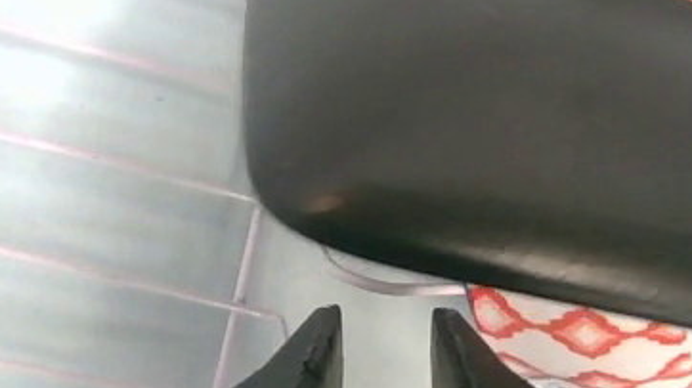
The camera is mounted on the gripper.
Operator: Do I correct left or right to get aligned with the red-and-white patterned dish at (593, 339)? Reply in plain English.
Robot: Right, judging by the image.
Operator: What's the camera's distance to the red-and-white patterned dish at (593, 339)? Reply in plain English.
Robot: 14.8 centimetres.
